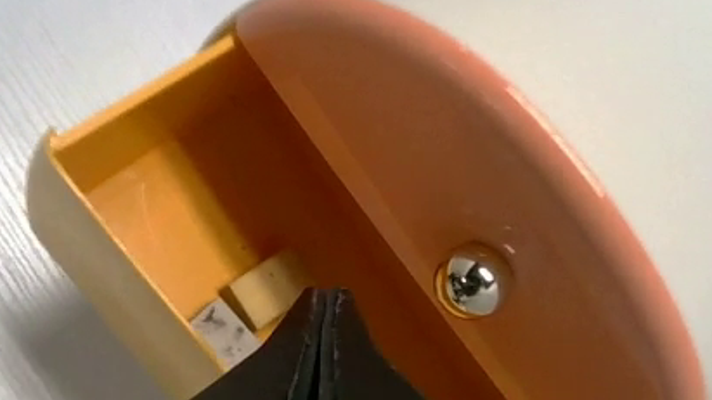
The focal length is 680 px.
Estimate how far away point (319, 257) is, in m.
0.298
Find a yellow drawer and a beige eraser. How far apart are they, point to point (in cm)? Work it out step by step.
Yellow drawer: pixel (130, 177), depth ≈ 27.1 cm
Beige eraser: pixel (255, 290), depth ≈ 27.1 cm
Offset across the image ≈ 6.7 cm
Depth offset = 27.1 - 27.1 = 0.0 cm
Total distance = √(offset across the image² + depth offset²) = √(6.7² + 0.0²) = 6.7 cm
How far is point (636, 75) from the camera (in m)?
0.187
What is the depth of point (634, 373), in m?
0.189
